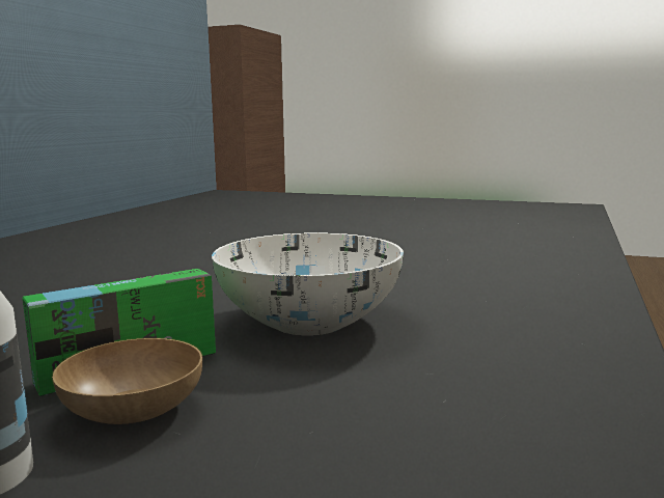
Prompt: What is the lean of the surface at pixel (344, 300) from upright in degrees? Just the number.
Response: 25

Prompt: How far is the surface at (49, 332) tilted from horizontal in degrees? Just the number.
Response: 90

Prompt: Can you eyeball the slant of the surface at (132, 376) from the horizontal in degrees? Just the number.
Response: 38

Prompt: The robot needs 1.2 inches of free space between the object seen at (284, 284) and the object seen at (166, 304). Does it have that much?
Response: no

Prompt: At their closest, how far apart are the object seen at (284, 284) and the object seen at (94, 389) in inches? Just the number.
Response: 2.8

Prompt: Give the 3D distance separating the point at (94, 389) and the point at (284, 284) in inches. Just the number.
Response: 5.9

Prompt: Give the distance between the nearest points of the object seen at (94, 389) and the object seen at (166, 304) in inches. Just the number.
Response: 0.4

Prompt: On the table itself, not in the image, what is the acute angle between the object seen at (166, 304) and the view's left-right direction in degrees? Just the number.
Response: 35

